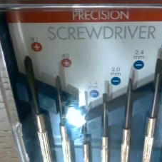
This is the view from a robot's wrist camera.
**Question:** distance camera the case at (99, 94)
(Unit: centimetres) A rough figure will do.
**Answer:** 10 centimetres

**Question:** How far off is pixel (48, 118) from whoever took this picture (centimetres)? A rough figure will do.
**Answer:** 11 centimetres

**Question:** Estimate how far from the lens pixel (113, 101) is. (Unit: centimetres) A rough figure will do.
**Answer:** 10 centimetres

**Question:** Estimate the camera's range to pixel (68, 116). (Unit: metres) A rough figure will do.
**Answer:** 0.11 metres

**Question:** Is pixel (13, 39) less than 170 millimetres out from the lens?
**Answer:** yes

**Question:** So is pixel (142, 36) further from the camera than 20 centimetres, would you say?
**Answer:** no

